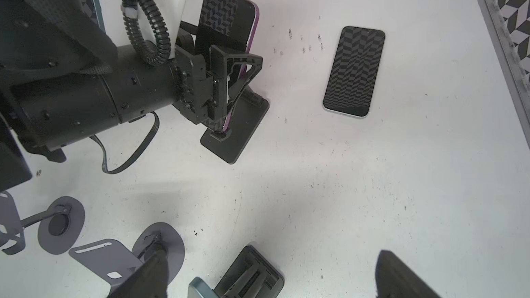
Depth to the phone at pixel x=353, y=76, please.
Roughly 37.4 centimetres
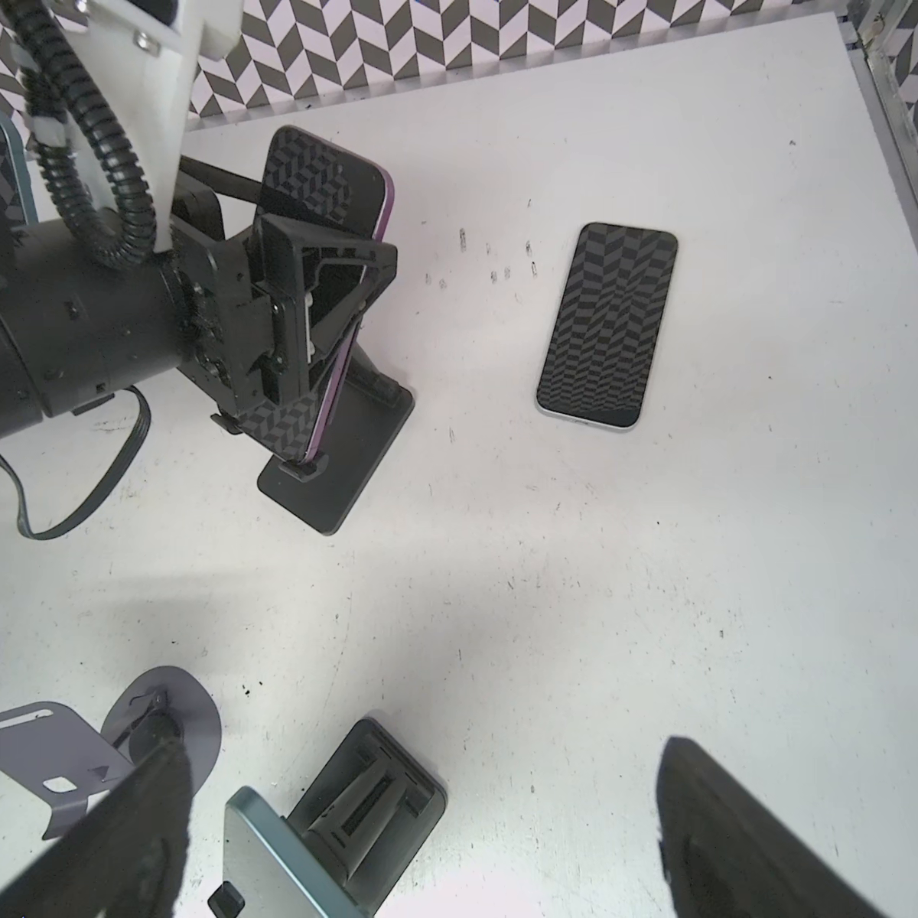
Depth to the phone at pixel x=612, y=307, please.
Roughly 37.6 centimetres
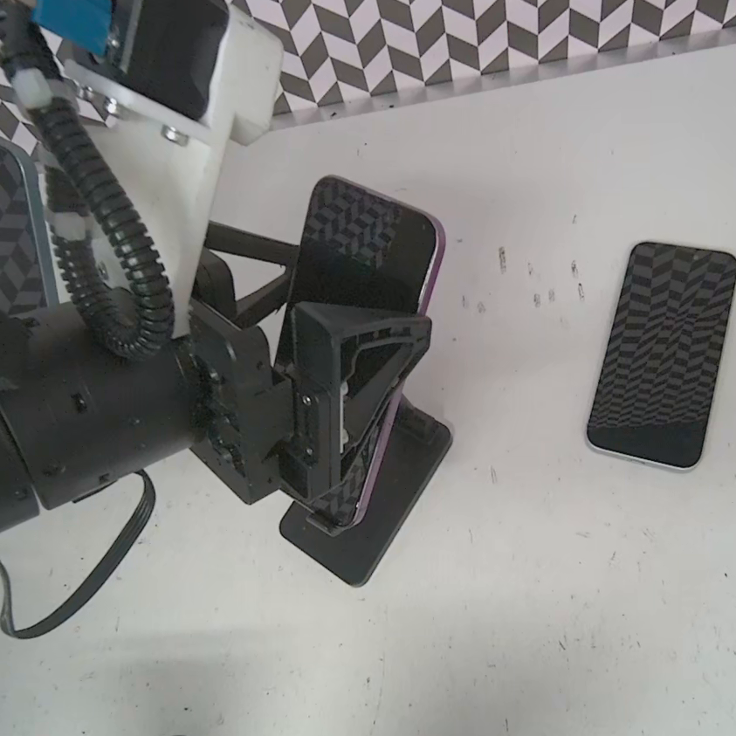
Depth to the phone at pixel x=652, y=401, please.
Roughly 37.7 centimetres
